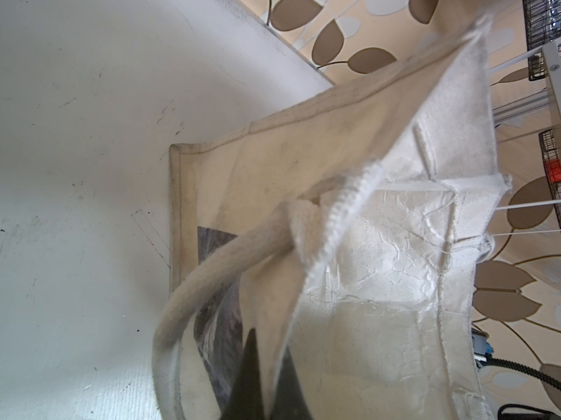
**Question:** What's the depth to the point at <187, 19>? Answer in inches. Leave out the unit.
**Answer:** 13.5

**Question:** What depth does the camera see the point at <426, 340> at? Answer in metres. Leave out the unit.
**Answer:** 0.278

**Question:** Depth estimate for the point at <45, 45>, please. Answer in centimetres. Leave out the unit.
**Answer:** 22.5

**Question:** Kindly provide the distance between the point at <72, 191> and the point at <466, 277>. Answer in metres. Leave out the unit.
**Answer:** 0.415

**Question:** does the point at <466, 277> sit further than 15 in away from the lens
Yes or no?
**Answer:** no

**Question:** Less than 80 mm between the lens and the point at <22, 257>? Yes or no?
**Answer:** no

